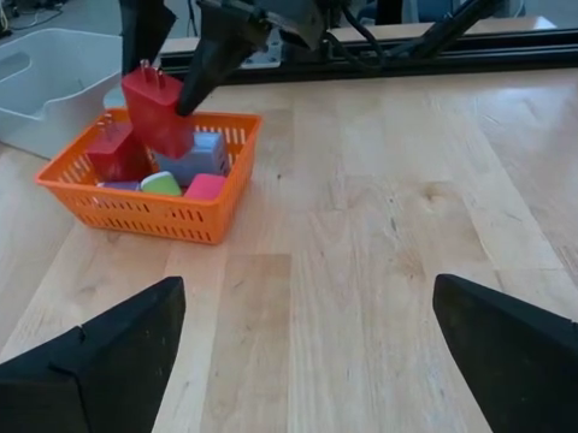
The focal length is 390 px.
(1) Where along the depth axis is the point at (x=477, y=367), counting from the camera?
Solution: 8.9 cm.
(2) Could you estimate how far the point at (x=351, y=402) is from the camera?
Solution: 21.3 cm.
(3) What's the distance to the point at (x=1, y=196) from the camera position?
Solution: 36.1 cm.
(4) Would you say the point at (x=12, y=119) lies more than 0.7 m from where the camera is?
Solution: No.
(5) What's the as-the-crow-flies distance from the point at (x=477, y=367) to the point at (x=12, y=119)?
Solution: 44.2 cm.
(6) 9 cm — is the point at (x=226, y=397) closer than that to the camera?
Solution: No.
